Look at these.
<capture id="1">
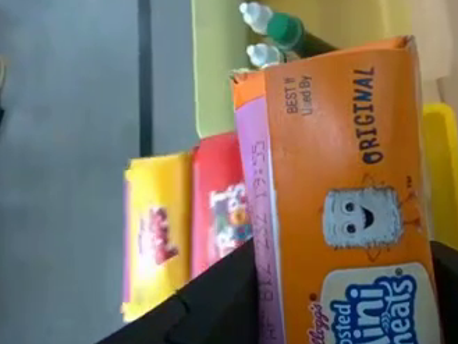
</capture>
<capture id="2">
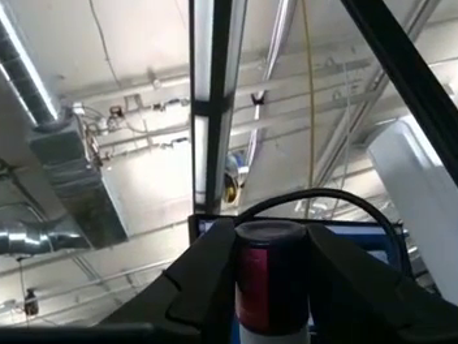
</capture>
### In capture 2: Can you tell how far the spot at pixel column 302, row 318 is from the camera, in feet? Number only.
0.3

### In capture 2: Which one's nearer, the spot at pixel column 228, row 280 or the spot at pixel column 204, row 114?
spot at pixel column 228, row 280

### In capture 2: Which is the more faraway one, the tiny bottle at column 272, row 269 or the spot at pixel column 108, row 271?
spot at pixel column 108, row 271

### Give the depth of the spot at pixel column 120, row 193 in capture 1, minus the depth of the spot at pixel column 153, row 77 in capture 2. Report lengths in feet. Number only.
-2.9

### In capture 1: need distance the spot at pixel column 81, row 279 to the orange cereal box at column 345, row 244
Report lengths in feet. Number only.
6.5

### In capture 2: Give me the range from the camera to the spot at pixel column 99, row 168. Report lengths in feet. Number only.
9.9

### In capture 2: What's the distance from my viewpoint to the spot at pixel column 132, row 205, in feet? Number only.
12.8

